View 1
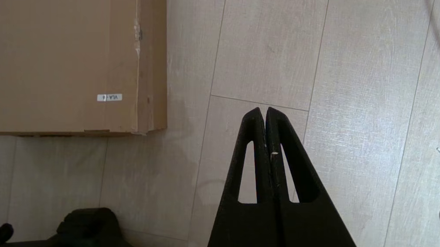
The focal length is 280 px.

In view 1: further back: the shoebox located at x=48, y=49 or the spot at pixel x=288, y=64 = spot at pixel x=288, y=64
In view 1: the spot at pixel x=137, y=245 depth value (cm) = 61.4
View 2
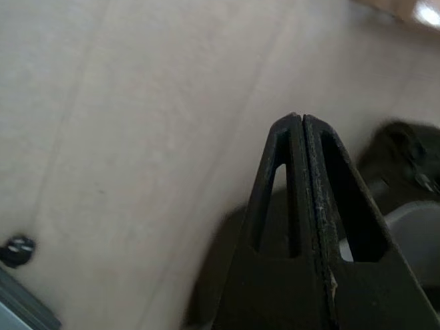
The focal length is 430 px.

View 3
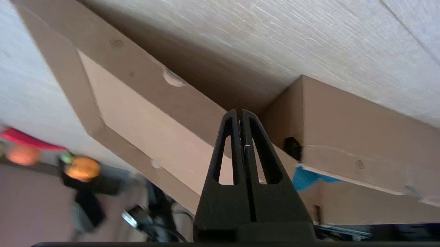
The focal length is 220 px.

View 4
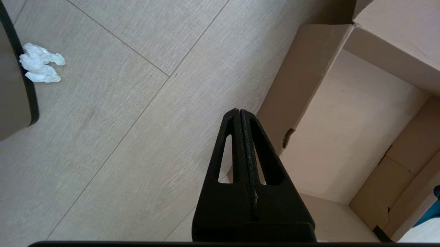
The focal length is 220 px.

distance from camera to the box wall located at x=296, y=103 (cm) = 30.2
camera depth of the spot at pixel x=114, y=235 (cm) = 50.5
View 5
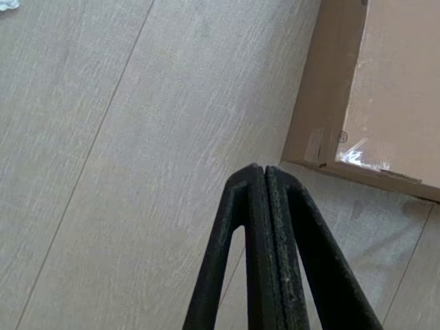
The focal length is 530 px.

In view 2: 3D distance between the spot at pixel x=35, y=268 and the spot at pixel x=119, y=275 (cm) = 12.5
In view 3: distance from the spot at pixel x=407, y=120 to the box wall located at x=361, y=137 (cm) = 11.0
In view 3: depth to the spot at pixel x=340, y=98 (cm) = 27.9
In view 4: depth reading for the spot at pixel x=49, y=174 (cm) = 42.8
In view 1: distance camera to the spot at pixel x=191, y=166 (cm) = 59.6
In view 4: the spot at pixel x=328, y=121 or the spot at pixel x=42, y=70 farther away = spot at pixel x=328, y=121
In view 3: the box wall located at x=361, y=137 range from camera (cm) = 26.0
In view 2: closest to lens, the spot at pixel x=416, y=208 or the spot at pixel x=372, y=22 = spot at pixel x=416, y=208
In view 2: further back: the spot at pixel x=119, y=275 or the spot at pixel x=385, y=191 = spot at pixel x=119, y=275
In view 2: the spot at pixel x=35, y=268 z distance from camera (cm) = 69.8
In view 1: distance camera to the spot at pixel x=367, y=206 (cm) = 55.2
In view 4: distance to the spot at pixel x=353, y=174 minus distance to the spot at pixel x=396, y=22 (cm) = 25.8
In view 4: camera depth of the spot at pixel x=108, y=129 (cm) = 39.7
